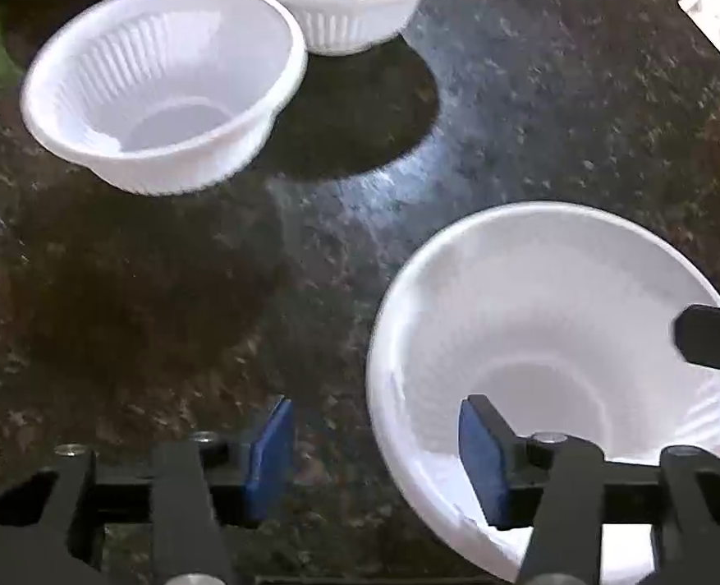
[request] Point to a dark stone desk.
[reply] (534,77)
